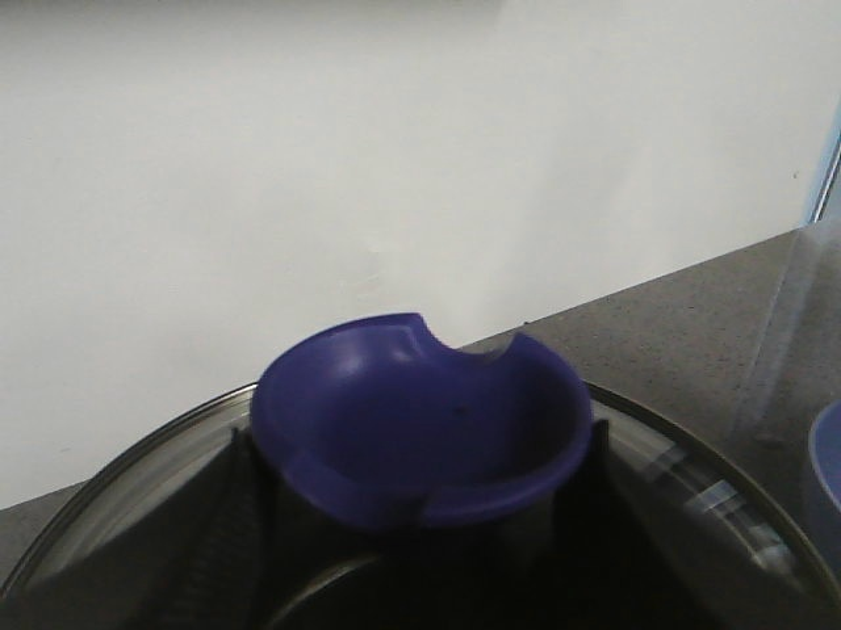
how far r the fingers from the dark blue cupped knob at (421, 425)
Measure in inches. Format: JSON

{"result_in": 0.3}

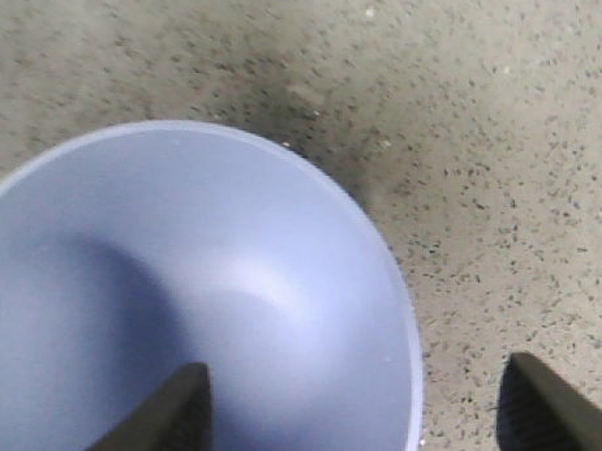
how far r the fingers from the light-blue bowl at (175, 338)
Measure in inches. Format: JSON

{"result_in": 5.7}

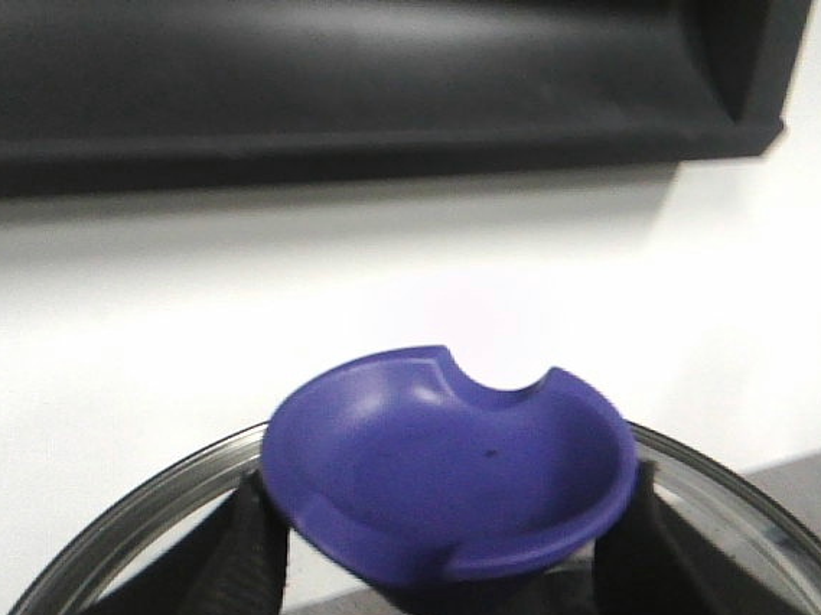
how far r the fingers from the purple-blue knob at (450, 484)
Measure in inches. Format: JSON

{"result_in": 0.2}

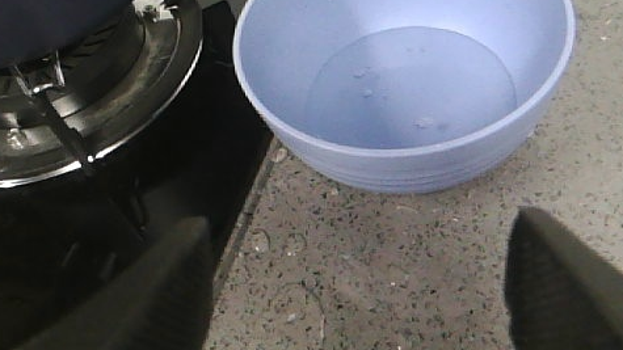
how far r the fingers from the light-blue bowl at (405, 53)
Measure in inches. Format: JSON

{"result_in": 9.2}

